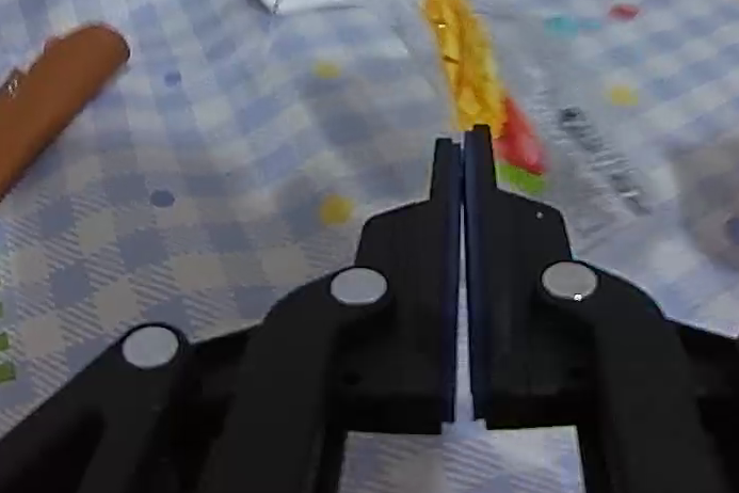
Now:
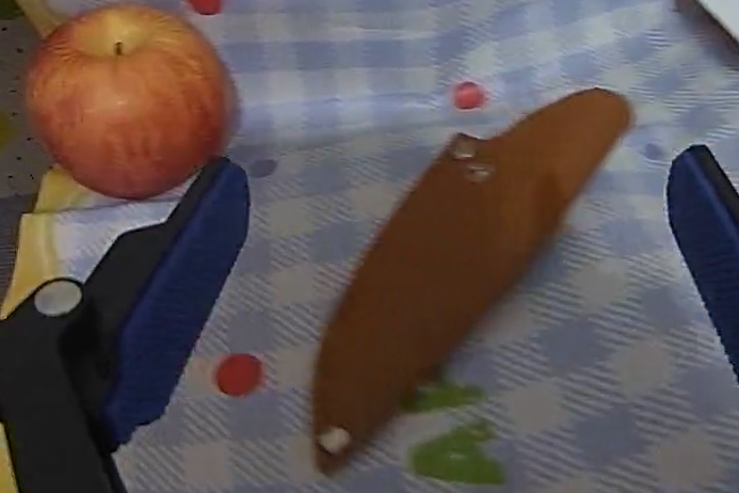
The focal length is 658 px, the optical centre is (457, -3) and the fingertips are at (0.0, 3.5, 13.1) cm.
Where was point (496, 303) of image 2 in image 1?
[11, 189]
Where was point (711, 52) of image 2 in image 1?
out of view
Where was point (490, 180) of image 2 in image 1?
[16, 103]
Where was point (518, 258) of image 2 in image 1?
[22, 156]
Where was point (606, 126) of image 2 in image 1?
[105, 57]
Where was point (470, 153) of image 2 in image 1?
[15, 84]
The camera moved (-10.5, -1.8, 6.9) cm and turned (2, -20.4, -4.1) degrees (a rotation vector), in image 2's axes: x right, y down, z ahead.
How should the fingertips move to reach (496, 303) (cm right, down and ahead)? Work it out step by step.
Same point in image 1: (11, 189)
Lens distortion: too large to triangulate
Depth ≈ 17.6 cm
Right of the camera ≈ 1.1 cm
Down from the camera ≈ 8.9 cm
Offset = (right, down, depth) − fingertips = (1.1, 8.9, 17.6) − (0.0, 3.5, 13.1) = (1.1, 5.4, 4.5) cm
Would the fingertips close on that exact spot? no
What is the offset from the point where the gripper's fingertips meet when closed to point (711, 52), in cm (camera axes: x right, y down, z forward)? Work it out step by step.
Same point in image 1: out of view, so can't triangulate
Depth ≈ 29.0 cm
Right of the camera ≈ 11.9 cm
Down from the camera ≈ 2.6 cm
Offset = (right, down, depth) − fingertips = (11.9, 2.6, 29.0) − (0.0, 3.5, 13.1) = (11.9, -0.9, 15.9) cm
Would the fingertips close on that exact spot? no
